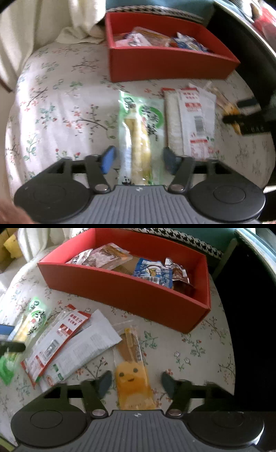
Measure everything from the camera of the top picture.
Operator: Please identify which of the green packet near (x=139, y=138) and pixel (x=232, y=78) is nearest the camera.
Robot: the green packet near (x=139, y=138)
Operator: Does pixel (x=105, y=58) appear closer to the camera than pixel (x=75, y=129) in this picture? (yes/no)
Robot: no
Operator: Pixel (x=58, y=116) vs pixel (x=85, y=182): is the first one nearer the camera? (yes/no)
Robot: no
